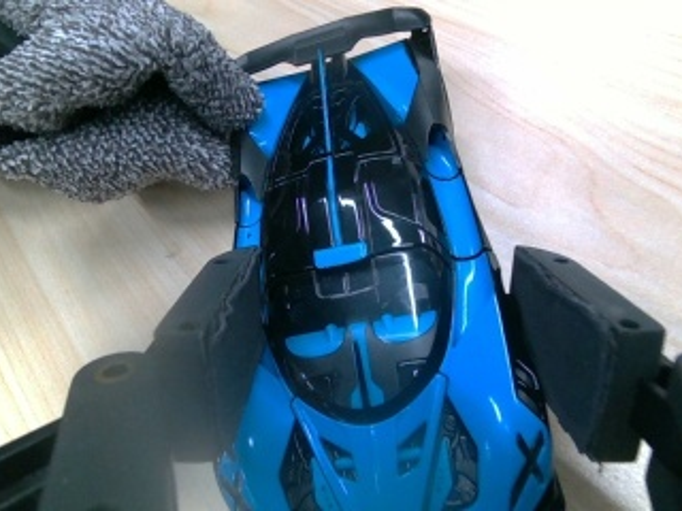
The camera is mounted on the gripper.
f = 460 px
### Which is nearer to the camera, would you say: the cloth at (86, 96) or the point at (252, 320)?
the point at (252, 320)

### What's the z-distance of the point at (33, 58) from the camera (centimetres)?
about 10.9cm

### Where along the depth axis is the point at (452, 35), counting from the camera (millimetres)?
about 180mm

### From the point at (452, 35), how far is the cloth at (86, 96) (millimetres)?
about 134mm

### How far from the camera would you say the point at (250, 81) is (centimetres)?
about 13.5cm

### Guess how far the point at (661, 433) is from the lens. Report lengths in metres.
about 0.060m

